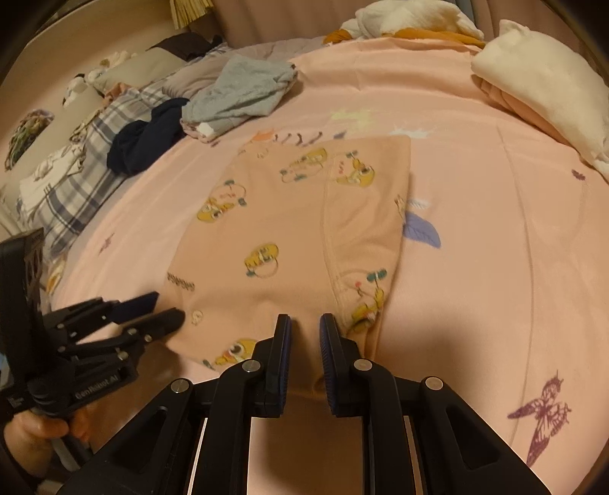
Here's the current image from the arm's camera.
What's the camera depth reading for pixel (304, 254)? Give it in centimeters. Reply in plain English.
Roughly 13.3cm from the viewpoint.
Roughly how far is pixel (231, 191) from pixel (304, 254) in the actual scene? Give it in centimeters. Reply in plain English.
I get 11.1cm.
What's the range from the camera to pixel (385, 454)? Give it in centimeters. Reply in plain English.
Pixel (385, 454) sits about 3.9cm away.
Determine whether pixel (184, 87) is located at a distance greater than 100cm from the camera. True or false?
false
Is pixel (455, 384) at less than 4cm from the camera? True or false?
false
